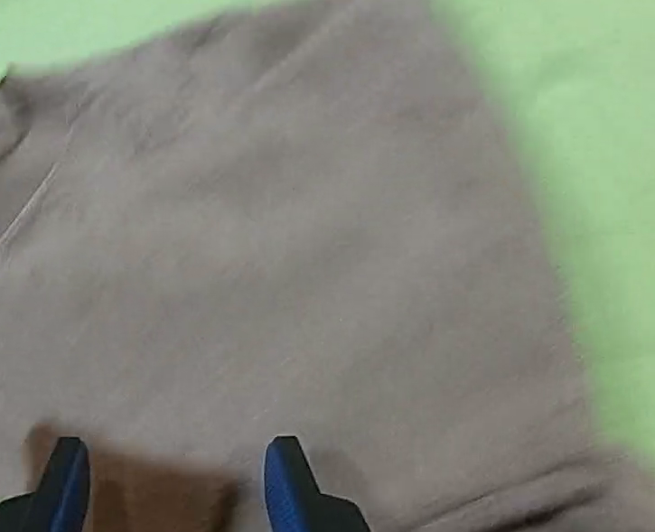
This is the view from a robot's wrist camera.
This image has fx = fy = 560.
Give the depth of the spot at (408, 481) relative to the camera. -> The camera sees the spot at (408, 481) at a depth of 0.109 metres.
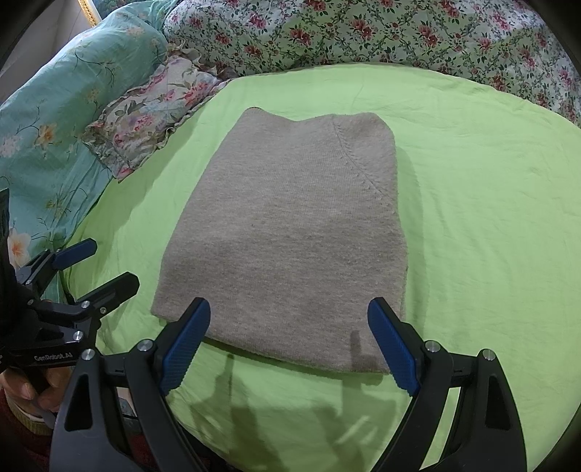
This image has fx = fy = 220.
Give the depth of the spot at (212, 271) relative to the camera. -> The camera sees the spot at (212, 271) at a depth of 0.181 metres.
